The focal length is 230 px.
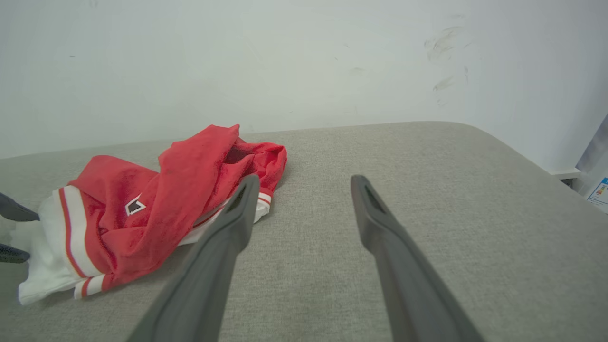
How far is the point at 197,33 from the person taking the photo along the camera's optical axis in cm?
48.9

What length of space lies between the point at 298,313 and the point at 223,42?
0.534 m

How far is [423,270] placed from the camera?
6.4 cm

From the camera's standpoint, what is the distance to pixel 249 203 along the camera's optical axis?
9.2 cm

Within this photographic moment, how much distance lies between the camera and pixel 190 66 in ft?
1.716

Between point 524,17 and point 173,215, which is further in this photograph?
point 524,17

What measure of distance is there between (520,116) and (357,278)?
69.4 cm

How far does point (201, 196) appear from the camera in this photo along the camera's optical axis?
0.202 meters

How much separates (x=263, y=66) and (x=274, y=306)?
1.622ft

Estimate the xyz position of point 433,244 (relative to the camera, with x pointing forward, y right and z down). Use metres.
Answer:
(0.204, 0.117, 0.068)

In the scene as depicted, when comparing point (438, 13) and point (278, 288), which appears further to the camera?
point (438, 13)

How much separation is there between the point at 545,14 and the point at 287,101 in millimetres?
592

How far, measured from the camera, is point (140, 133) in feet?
1.999

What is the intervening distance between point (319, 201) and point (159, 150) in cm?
30.3

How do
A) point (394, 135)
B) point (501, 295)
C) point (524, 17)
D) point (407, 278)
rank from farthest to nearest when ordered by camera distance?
point (524, 17) → point (394, 135) → point (501, 295) → point (407, 278)

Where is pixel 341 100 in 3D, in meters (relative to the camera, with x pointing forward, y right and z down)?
(0.567, 0.096, -0.167)

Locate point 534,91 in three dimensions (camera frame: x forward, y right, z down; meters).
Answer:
(0.545, 0.575, -0.190)

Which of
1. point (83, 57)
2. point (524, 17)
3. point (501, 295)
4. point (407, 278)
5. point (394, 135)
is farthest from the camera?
point (83, 57)

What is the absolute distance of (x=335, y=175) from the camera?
29.1 cm

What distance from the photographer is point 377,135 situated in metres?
0.389

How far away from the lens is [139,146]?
1.393ft

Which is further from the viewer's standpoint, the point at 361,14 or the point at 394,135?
the point at 361,14

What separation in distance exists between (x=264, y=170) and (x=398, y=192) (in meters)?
0.154
